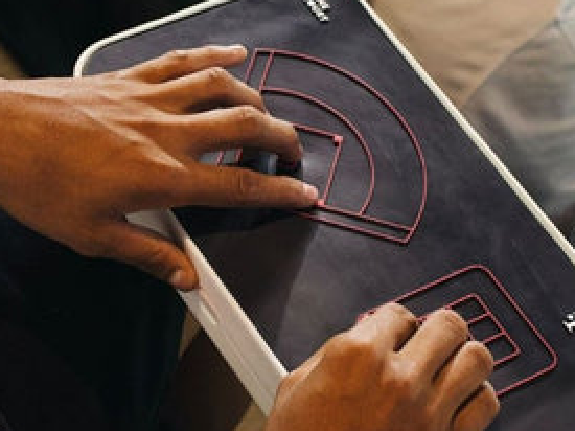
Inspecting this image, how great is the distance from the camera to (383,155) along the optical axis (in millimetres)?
845

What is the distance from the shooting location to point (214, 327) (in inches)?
32.0

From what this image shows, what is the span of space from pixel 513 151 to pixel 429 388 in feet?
1.56

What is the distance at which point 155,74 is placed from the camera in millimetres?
852

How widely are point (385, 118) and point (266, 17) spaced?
0.47 ft

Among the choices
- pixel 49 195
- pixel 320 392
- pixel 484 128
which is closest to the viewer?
pixel 320 392

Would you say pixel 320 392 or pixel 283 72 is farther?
pixel 283 72

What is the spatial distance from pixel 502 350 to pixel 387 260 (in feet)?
0.33

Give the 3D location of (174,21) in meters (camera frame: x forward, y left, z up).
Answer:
(0.92, 0.09, 0.16)

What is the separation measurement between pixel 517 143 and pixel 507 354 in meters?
0.40

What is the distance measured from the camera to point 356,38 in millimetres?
915

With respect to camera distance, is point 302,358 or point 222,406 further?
point 222,406

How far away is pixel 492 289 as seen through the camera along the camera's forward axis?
78 centimetres

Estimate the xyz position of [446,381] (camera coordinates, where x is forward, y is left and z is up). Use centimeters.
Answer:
(70, -10, -10)

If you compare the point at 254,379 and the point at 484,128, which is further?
the point at 484,128

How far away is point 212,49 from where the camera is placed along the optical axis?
86 cm

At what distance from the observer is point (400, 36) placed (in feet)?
3.64

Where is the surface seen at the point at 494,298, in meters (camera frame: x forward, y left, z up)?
(0.78, -0.14, -0.06)

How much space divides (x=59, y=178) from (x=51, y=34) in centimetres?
86

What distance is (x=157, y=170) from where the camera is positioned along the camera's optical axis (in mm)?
788

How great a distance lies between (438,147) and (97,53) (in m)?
0.28

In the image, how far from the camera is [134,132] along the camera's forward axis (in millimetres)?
800

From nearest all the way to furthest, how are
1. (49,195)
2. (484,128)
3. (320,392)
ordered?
(320,392)
(49,195)
(484,128)
